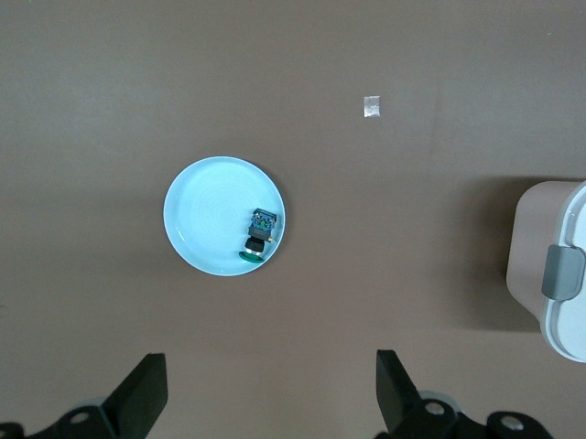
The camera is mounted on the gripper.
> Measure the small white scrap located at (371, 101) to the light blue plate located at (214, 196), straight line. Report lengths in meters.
around 0.273 meters
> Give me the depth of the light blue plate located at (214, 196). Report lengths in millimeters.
around 545 millimeters
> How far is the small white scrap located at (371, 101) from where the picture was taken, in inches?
around 20.3 inches
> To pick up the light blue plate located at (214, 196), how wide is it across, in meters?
around 0.183 meters
